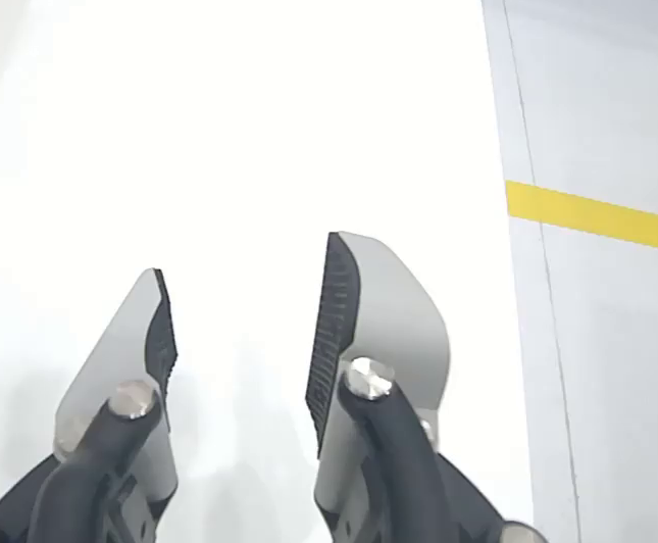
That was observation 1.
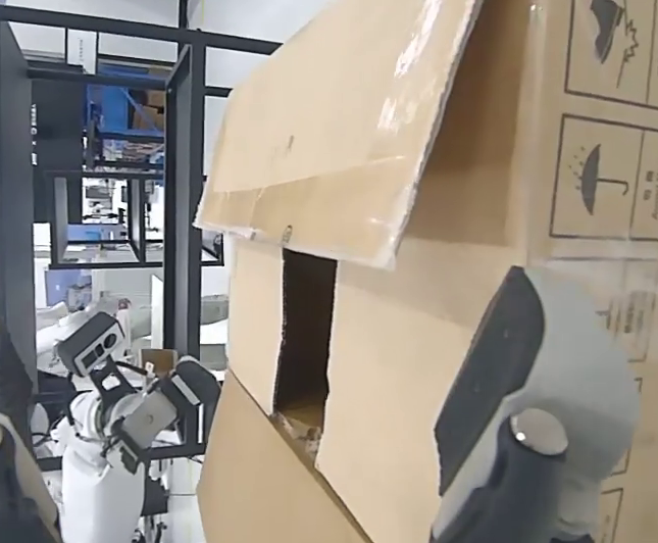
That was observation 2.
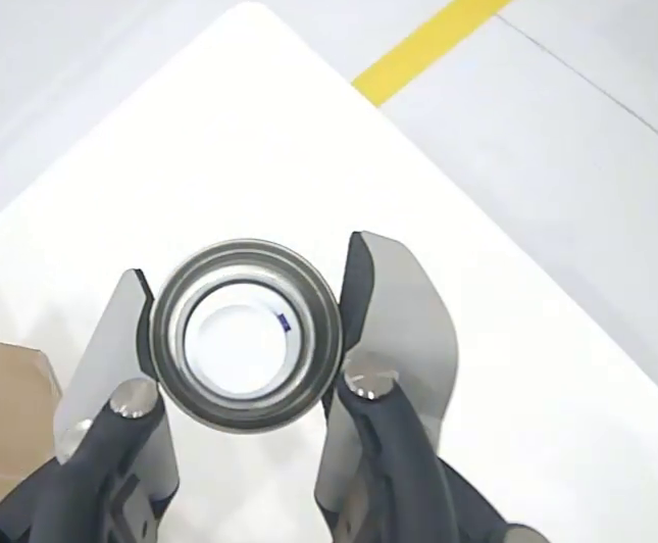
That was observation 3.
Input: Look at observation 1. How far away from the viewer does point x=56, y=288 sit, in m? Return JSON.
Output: {"result_m": 0.197}
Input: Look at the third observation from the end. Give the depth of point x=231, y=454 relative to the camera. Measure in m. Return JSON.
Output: {"result_m": 0.192}
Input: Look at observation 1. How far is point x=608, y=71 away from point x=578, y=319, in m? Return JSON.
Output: {"result_m": 0.794}
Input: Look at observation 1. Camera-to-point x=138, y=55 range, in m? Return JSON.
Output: {"result_m": 0.253}
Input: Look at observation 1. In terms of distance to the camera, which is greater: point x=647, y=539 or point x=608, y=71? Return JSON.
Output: {"result": "point x=608, y=71"}
